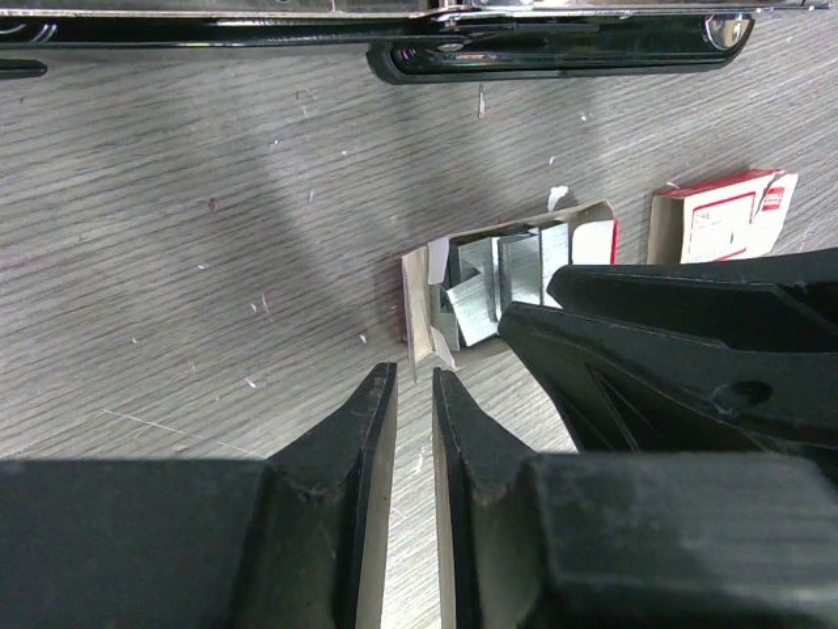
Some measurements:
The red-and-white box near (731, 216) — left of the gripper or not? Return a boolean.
False
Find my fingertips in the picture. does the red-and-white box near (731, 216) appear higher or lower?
Higher
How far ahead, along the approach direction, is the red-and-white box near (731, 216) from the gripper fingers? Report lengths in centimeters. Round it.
8
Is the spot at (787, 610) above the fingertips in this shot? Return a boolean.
False
